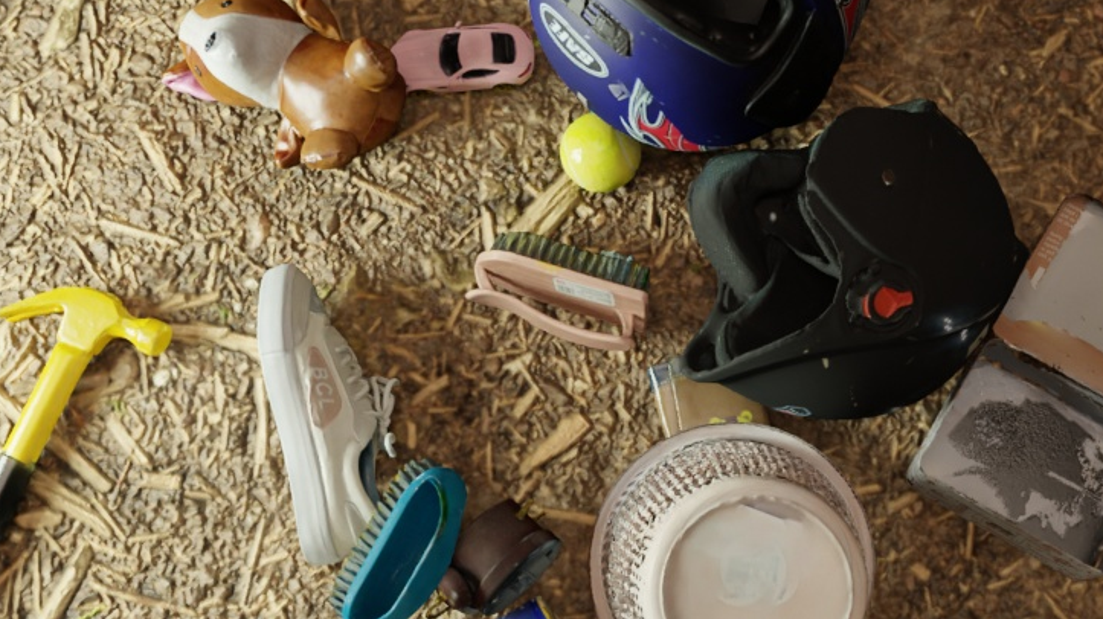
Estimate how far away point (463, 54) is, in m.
1.151
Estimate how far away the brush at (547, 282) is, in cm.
112.5
